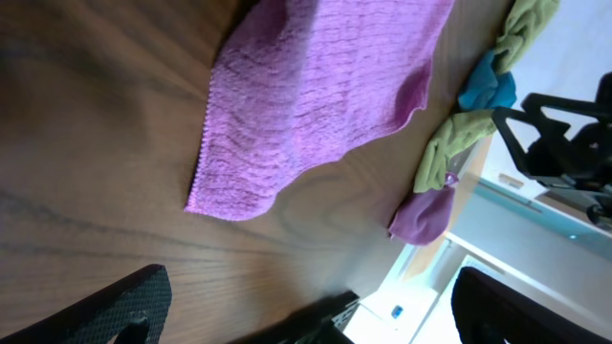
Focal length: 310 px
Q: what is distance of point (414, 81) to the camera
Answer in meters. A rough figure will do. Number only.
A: 0.32
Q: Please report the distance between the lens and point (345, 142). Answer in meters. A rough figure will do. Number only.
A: 0.27
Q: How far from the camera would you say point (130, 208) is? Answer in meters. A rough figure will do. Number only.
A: 0.14
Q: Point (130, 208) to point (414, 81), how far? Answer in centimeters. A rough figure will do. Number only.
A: 28
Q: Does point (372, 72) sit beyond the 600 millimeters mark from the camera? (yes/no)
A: No
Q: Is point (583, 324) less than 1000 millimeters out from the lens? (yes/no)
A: No
